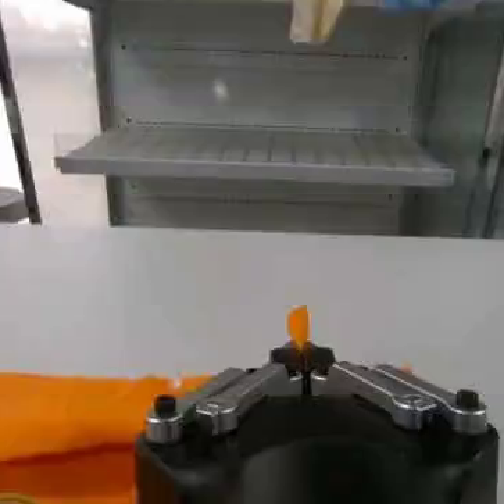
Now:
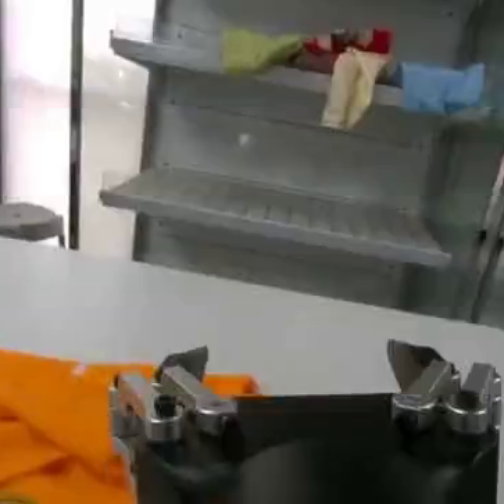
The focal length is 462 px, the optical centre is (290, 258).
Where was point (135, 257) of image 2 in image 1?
[112, 223]
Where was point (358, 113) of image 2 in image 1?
[331, 20]
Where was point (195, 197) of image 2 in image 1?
[164, 150]
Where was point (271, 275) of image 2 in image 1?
[263, 224]
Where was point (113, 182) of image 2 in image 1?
[69, 146]
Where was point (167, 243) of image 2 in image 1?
[147, 205]
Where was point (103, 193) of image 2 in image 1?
[59, 159]
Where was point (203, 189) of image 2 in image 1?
[173, 140]
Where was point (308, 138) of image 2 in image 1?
[281, 66]
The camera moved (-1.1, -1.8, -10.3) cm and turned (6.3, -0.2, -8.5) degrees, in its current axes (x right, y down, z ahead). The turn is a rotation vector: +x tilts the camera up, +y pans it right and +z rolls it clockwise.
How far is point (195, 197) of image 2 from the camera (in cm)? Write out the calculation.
Match in image 1: (164, 150)
Lens distortion: small
Corrected for the turn = (164, 150) rotated by (-6.3, 0.2, 8.5) degrees = (182, 186)
Disparity in x = 182 - 195 = -13 px
Pixels from centre = 182 - 290 = -108 px
Depth = (focal length * move right - pixels from centre * move ahead) / disparity = (462 * (-1.1) - (-108) * (-10.3)) / (-13) = (-508.2 - 1112.4) / (-13) = -1620.6 / (-13) = 124.7 cm
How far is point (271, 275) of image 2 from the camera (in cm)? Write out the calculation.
Match in image 1: (263, 224)
Lens distortion: small
Corrected for the turn = (263, 224) rotated by (-6.3, 0.2, 8.5) degrees = (266, 271)
Disparity in x = 266 - 271 = -5 px, too small to triangulate
Estimated depth ≈ 155.7 cm
